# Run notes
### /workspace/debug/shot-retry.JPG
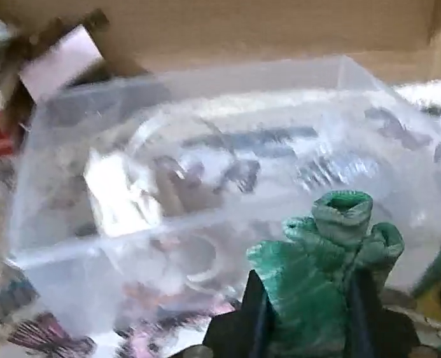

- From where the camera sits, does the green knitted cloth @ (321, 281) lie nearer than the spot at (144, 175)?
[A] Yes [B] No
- [A] Yes
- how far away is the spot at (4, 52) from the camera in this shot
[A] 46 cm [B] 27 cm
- [B] 27 cm
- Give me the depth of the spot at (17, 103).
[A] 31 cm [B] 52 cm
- [A] 31 cm
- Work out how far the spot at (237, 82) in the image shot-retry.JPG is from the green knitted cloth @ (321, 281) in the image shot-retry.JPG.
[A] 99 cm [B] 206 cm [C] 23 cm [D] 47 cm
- [C] 23 cm
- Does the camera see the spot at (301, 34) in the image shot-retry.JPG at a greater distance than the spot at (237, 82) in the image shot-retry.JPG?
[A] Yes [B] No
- [A] Yes
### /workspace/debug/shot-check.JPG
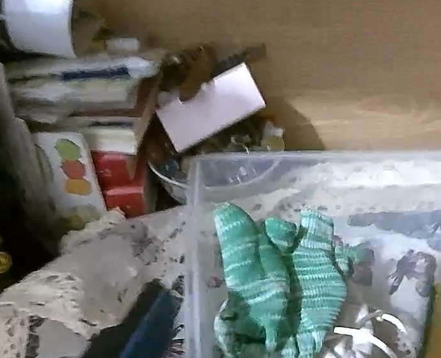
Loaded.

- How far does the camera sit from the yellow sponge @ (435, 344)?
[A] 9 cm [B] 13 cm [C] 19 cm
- [C] 19 cm
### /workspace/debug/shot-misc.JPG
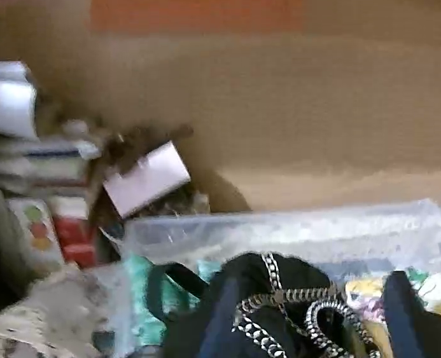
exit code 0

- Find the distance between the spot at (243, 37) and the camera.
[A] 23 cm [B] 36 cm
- [B] 36 cm
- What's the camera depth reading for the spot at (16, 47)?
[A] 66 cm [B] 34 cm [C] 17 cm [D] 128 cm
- [B] 34 cm
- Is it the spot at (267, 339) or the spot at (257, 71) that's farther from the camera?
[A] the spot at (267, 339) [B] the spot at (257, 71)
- [B] the spot at (257, 71)
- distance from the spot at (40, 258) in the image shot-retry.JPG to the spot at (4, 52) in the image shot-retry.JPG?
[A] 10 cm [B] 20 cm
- [B] 20 cm
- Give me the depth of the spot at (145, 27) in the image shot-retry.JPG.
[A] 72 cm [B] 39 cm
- [B] 39 cm
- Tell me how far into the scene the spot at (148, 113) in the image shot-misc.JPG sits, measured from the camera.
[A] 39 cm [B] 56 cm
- [A] 39 cm
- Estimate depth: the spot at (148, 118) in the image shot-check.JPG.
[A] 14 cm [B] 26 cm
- [B] 26 cm
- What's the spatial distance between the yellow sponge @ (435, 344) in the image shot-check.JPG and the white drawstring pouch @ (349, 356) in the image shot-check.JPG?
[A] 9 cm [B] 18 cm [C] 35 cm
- [A] 9 cm
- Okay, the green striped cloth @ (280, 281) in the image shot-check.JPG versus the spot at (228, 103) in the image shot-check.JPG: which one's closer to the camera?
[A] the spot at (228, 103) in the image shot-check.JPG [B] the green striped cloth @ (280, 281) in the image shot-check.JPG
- [B] the green striped cloth @ (280, 281) in the image shot-check.JPG
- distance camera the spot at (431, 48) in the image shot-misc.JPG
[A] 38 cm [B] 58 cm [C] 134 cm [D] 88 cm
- [A] 38 cm
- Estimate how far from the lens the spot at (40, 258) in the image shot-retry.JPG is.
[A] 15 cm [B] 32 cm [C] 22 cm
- [A] 15 cm
